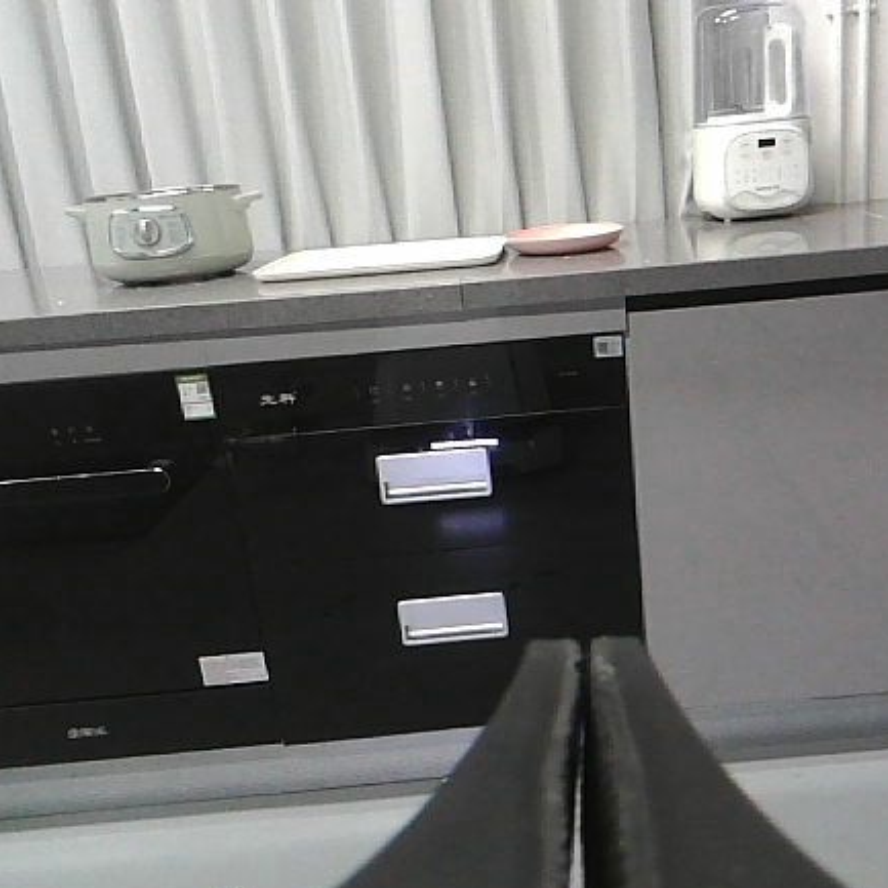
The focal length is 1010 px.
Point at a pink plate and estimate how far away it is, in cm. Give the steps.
Pixel: (571, 236)
Endpoints: (507, 242), (617, 235)
Span in the image = √((617 − 507)² + (242 − 235)²) = 110 px
Physical span ≈ 17.8 cm
Distance = focal length × physical span / span in the image = 1010 × 17.8 / 110 = 163.4 cm
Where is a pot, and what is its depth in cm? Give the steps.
Pixel: (160, 234)
Endpoints: (162, 190), (168, 280)
Span in the image = √((168 − 162)² + (280 − 190)²) = 90 px
Physical span ≈ 13.7 cm
Distance = focal length × physical span / span in the image = 1010 × 13.7 / 90 = 153.7 cm
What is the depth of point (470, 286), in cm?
141.1
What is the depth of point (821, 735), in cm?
170.5
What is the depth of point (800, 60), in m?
1.795
